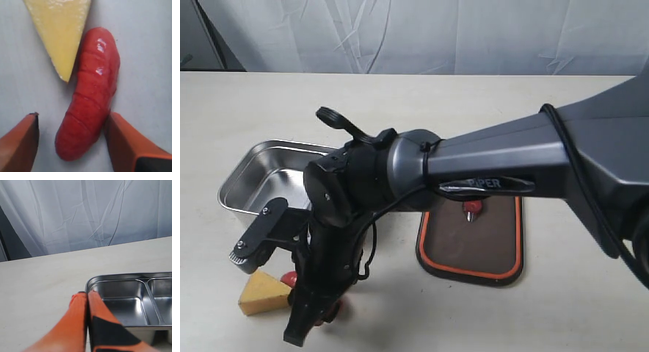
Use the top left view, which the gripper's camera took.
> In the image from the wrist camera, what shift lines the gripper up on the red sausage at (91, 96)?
1.1 cm right and 2.3 cm up, then it's aligned.
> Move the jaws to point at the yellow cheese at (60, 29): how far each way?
Needs 0.7 cm left and 6.3 cm up to point at the yellow cheese at (60, 29).
